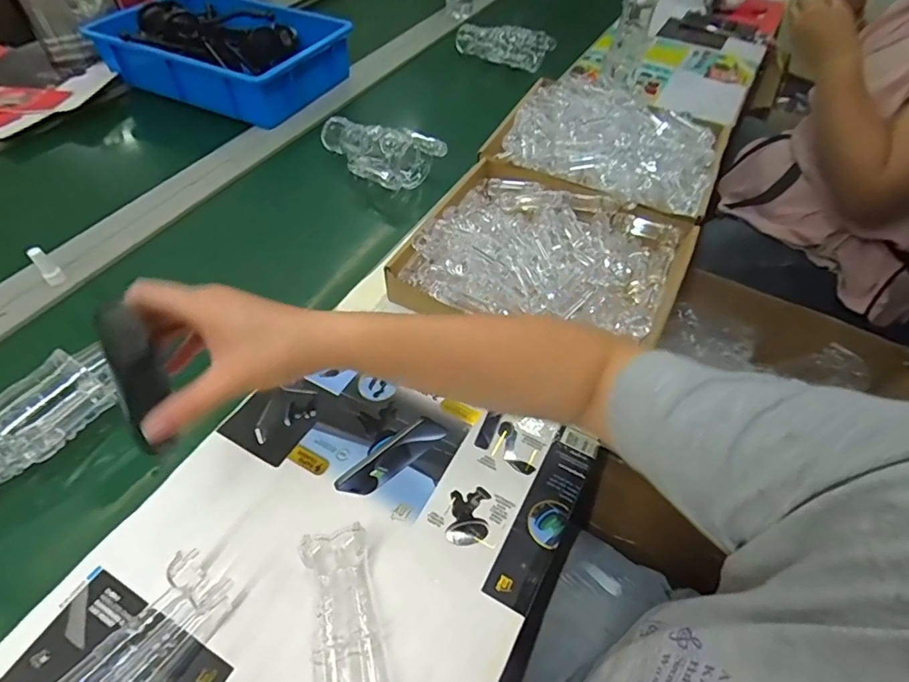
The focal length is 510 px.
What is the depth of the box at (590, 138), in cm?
77.2
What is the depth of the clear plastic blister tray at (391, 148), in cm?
80.3
